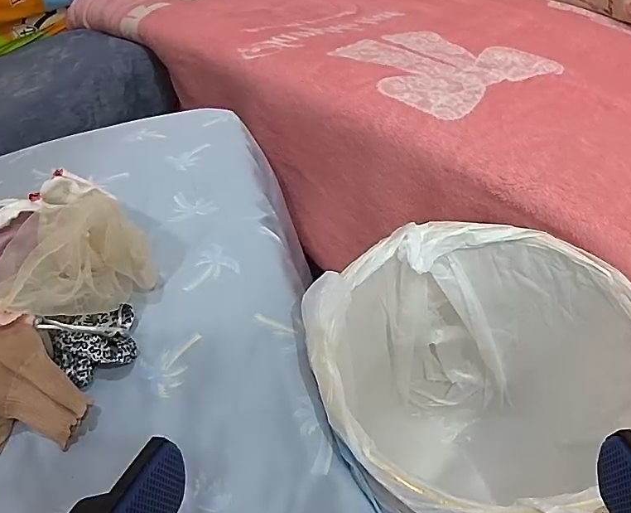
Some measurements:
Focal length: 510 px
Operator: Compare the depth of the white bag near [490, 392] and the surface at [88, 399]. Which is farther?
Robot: the white bag near [490, 392]
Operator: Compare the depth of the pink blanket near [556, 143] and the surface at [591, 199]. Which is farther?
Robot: the pink blanket near [556, 143]
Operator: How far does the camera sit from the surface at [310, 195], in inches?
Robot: 24.2 inches
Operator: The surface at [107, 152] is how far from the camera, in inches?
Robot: 21.2 inches
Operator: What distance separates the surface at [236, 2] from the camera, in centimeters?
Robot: 82.2 centimeters
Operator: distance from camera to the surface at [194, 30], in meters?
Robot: 0.733 meters
